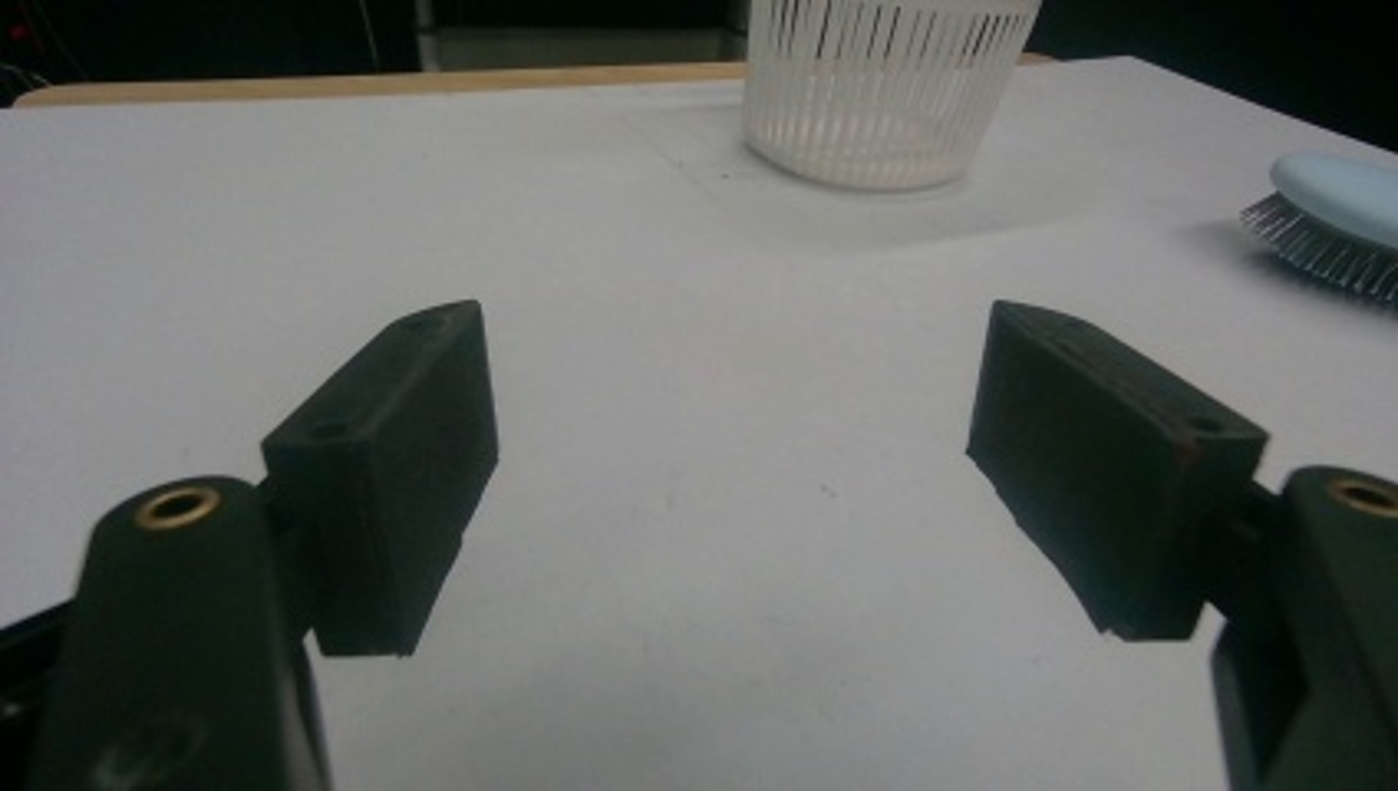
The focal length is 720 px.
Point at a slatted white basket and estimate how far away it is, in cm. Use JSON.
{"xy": [875, 74], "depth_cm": 30.7}
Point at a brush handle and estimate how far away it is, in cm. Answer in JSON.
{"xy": [1343, 189], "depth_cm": 32.6}
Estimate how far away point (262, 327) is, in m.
0.217
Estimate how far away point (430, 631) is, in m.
0.148
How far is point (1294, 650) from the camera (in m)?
0.066
